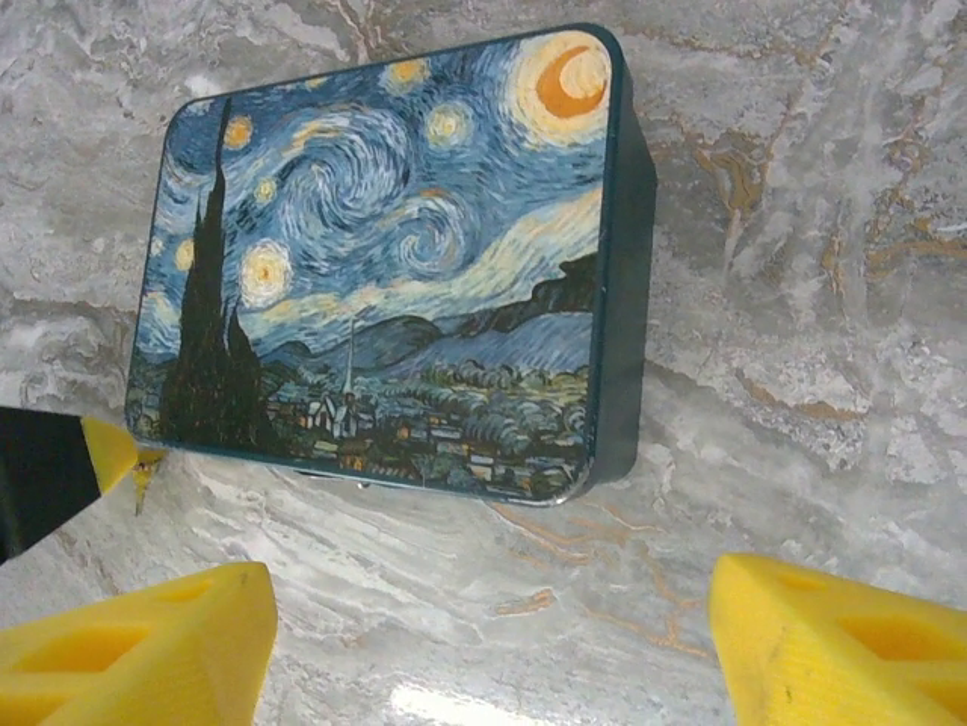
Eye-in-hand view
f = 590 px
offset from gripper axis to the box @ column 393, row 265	28 mm to the left, 24 mm up.
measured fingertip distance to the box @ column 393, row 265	106 mm.
